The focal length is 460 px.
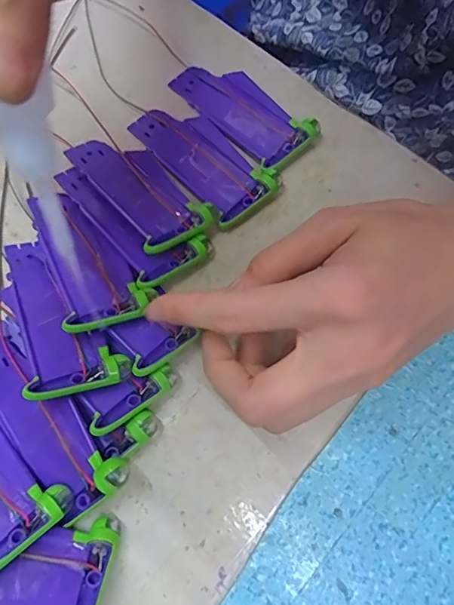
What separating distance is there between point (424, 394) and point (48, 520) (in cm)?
17.3

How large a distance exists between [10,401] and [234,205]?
0.481 feet

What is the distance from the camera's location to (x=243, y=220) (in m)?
0.249

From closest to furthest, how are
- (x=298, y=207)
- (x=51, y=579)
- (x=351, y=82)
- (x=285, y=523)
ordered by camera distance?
1. (x=51, y=579)
2. (x=285, y=523)
3. (x=298, y=207)
4. (x=351, y=82)

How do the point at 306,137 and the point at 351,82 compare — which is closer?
the point at 306,137

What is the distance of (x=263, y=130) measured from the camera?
0.265 metres

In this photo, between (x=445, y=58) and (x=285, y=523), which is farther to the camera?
(x=445, y=58)

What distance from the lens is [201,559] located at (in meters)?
0.193

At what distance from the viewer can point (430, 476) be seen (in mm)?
205

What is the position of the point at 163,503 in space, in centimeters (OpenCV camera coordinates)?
(-2.8, 8.8, 20.1)

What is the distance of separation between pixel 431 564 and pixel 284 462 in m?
0.072

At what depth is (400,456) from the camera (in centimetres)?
20.7

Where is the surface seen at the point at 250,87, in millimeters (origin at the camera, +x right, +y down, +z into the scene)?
(14, -130, 276)

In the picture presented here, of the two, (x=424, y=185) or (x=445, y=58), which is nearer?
(x=424, y=185)

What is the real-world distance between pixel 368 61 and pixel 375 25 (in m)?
0.032

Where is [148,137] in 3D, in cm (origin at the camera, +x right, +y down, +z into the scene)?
(-4.6, -9.6, 26.7)

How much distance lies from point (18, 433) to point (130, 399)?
53 mm

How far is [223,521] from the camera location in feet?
0.651

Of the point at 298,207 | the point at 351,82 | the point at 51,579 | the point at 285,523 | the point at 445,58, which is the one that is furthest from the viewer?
the point at 351,82

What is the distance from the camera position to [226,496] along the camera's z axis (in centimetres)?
20.2

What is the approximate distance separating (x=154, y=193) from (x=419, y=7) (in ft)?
0.757

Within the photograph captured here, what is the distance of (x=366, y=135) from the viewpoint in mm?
270

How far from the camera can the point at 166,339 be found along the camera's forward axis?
8.48 inches
